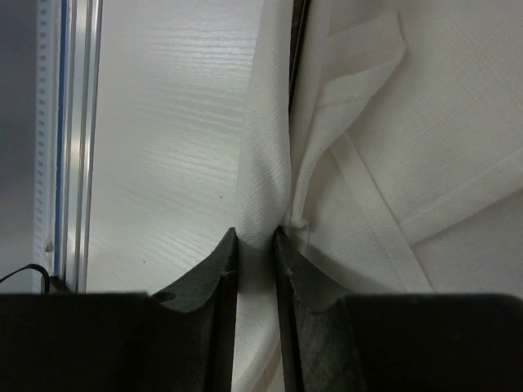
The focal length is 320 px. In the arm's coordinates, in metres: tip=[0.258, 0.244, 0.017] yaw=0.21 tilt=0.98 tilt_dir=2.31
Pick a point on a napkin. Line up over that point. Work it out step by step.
Napkin: at (265, 180)
Where the gripper would land: (271, 236)
Error right in the image ≈ 0.015 m
Error up in the image ≈ 0.029 m
Image right, in the arm's axes = (cos(yaw), sin(yaw)) = (cos(0.21), sin(0.21)) = (0.978, 0.208)
Image up, in the arm's axes = (-sin(yaw), cos(yaw)) = (-0.208, 0.978)
Move = error right · image right + error up · image up = 0.015 · (0.978, 0.208) + 0.029 · (-0.208, 0.978) = (0.009, 0.031) m
New position = tip + move = (0.258, 0.244) + (0.009, 0.031) = (0.267, 0.275) m
Length of the move = √(0.009² + 0.031²) = 0.032 m
Lined up before moving (within 0.02 m)? 0.032 ≥ 0.02, so no
